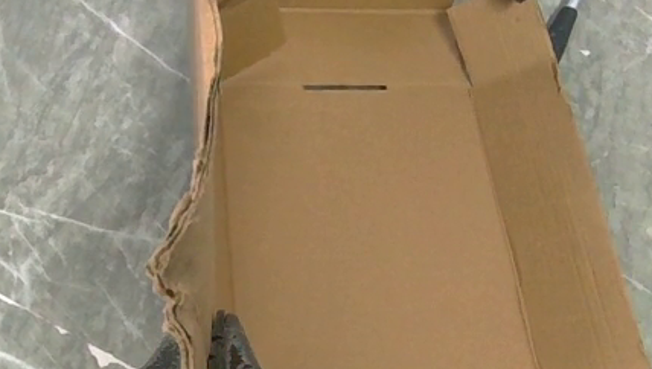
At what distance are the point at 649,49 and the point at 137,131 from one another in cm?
37.2

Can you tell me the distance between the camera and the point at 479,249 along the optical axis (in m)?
0.426

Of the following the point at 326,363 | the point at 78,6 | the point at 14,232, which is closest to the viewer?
the point at 326,363

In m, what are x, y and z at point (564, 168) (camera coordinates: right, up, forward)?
(0.147, 0.009, 0.436)

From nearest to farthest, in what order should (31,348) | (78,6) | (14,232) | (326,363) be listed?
(326,363)
(31,348)
(14,232)
(78,6)

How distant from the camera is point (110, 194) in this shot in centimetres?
47.8

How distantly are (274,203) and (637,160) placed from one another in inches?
9.54

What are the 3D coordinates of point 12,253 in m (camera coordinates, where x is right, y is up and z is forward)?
(-0.234, -0.051, 0.463)

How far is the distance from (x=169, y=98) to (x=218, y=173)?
113mm

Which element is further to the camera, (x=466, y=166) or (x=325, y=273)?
(x=466, y=166)

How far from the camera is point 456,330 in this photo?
0.399 meters

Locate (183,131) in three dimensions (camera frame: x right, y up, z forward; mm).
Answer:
(-109, 40, 496)

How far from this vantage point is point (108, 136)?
0.498 meters

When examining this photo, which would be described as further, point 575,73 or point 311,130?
point 575,73

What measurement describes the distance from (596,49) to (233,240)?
0.964 feet

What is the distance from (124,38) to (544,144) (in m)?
0.330

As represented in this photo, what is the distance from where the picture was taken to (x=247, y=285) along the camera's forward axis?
395mm

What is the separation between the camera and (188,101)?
506 millimetres

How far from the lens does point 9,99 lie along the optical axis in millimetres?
518

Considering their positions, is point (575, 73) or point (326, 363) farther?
point (575, 73)

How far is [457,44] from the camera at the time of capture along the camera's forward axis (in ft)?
1.608

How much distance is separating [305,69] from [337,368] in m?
0.208

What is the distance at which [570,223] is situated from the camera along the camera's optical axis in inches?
16.60
